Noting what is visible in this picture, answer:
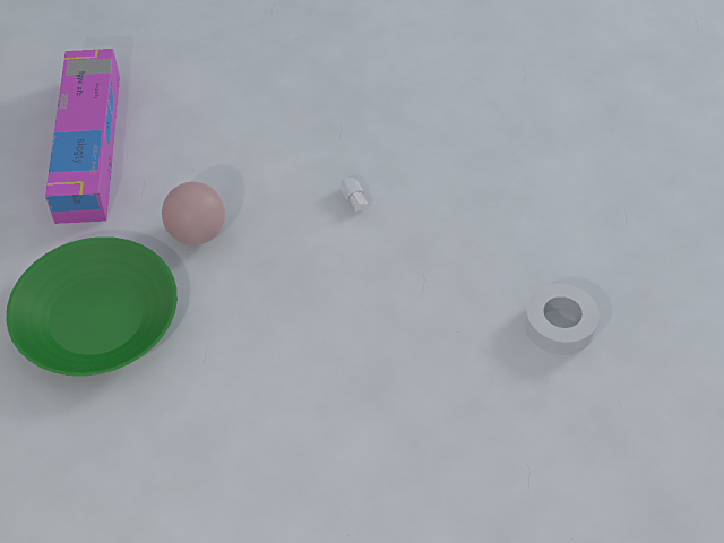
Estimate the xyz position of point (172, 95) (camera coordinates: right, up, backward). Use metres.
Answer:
(-0.191, 0.178, -1.125)

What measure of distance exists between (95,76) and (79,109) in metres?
0.046

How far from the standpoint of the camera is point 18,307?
3.100 feet

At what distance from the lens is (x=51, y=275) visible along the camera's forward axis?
97.1 cm

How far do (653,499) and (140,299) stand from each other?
1.484 feet

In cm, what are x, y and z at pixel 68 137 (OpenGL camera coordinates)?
(-27.3, 12.5, -103.4)

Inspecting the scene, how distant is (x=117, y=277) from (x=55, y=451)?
0.172 metres

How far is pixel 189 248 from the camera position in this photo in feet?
3.301

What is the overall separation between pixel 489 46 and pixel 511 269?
290mm

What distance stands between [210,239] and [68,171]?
0.148m

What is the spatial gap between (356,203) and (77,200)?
25.3 cm

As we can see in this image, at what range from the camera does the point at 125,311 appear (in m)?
0.959

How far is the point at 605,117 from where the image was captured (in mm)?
1104

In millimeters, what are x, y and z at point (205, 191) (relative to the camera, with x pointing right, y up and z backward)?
(-137, 70, -976)

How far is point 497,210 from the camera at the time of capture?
103.2 cm

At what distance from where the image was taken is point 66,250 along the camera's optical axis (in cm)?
97.9

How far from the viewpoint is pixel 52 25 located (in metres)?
1.190

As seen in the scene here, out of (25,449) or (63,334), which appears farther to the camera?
(63,334)

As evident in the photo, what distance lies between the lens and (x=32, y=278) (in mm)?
963
